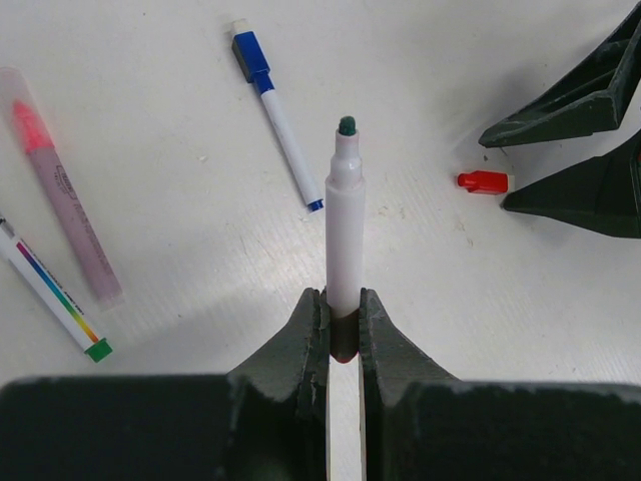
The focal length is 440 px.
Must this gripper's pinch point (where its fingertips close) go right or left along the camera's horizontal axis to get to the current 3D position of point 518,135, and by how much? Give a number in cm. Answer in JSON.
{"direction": "right", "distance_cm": 10.5}

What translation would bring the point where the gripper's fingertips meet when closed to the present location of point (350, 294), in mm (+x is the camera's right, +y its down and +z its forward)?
(-1, -5, -32)

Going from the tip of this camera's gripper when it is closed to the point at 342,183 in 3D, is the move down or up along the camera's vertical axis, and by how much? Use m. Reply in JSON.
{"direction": "up", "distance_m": 0.032}

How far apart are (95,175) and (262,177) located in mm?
82

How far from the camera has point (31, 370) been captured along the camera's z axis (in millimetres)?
204

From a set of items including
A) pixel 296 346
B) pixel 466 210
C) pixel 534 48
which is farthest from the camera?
pixel 534 48

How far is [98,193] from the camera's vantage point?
220 mm

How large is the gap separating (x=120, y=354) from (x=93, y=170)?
0.296 feet

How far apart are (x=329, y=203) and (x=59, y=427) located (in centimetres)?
7.3

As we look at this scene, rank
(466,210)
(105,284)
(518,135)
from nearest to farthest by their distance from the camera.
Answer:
(105,284) → (518,135) → (466,210)

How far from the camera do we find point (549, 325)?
29.3 cm

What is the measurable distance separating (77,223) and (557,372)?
0.31 meters

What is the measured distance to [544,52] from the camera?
1.050 ft

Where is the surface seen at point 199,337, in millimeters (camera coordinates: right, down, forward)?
(-61, 49, 226)

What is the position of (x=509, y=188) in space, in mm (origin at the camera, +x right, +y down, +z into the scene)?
(132, -36, 293)

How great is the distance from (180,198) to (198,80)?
0.216 feet

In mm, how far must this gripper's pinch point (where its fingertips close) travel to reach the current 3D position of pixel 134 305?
123

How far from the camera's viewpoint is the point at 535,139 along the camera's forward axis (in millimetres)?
239

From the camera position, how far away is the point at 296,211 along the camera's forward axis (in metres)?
0.25

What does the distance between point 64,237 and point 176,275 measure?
0.05 m

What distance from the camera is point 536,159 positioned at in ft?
1.00

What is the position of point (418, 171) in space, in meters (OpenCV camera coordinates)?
(0.063, -0.044, 0.275)

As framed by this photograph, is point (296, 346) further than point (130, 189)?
No

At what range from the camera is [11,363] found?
202 millimetres

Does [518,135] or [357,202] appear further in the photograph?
[518,135]

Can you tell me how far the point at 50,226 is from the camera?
21.2 cm
